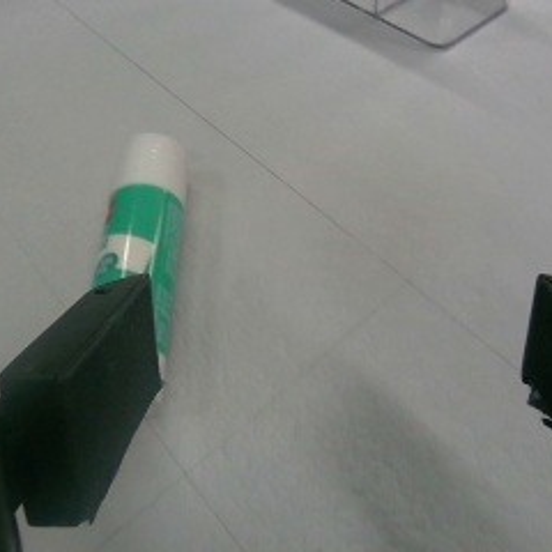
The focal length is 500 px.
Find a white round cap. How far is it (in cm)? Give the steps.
Position in the image: (152, 166)
Edges: (126, 153), (185, 173)
Apparent span = √((185 − 126)² + (173 − 153)²) = 62 px
Physical span ≈ 2.1 cm
Depth = focal length × physical span ÷ apparent span = 500 × 2.1 ÷ 62 = 16.9 cm
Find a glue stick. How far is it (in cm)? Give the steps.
Position in the image: (143, 228)
Edges: (102, 250), (175, 258)
Apparent span = √((175 − 102)² + (258 − 250)²) = 73 px
Physical span ≈ 2.2 cm
Depth = focal length × physical span ÷ apparent span = 500 × 2.2 ÷ 73 = 15.1 cm
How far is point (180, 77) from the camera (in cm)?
23.9
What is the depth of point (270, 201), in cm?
19.4
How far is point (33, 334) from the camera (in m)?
0.167
